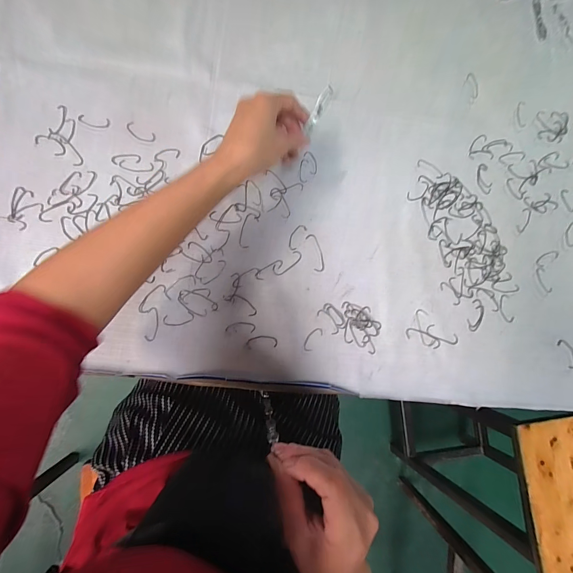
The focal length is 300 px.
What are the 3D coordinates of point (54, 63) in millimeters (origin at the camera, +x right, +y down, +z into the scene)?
(-302, -291, 396)

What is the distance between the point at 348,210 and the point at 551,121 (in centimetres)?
34.9

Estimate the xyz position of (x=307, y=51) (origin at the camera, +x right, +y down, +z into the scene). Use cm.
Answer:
(3.0, -33.8, 43.6)

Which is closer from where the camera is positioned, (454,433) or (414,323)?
(414,323)

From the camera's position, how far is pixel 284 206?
0.401 metres

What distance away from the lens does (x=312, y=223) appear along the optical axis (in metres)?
0.402

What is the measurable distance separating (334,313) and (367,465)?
104.8cm

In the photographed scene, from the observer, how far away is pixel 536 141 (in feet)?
1.476

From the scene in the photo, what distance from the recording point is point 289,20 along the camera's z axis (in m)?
0.438

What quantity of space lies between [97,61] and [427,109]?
457mm

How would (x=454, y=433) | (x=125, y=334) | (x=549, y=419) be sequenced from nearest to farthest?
(x=125, y=334) < (x=549, y=419) < (x=454, y=433)

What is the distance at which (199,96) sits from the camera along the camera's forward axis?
1.341 feet

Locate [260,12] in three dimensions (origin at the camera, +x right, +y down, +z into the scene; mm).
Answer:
(-37, -390, 433)

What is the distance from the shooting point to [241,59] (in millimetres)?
421

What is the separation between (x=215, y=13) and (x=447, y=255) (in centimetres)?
46.8

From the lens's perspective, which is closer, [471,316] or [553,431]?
[471,316]

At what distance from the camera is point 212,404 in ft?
1.550

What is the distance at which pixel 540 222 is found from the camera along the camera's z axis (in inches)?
17.28

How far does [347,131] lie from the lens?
0.426 meters

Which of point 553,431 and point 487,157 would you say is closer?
point 487,157

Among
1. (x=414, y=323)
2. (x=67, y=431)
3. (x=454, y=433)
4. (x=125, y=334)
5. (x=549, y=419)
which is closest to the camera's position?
(x=125, y=334)

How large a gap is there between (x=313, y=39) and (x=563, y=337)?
0.550 m

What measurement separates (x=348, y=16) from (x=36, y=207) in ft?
1.654
